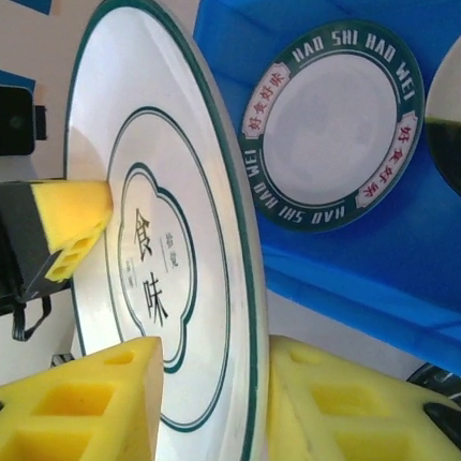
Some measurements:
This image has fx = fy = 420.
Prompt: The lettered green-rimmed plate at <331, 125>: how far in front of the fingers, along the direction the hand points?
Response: That'd be 27.4 cm.

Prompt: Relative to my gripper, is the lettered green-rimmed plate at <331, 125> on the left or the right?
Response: Right, no doubt.

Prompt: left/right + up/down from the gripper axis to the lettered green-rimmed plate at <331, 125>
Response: It's 10.1 cm to the right and 2.6 cm down in the gripper's frame.

